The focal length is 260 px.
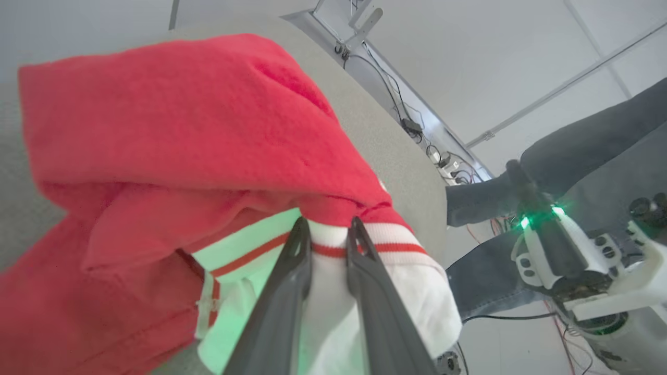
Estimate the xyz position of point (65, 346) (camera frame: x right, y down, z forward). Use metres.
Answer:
(-0.144, 0.092, 0.128)

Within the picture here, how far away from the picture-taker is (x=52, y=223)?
151mm

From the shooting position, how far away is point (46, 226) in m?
0.15

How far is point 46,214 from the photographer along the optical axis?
152 millimetres

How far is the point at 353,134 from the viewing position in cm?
37.7

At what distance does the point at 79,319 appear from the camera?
0.440 ft

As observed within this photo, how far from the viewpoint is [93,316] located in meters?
0.14

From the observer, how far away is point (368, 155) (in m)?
0.38

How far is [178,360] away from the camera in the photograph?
0.509ft

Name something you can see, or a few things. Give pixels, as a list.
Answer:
- garment (172, 120)
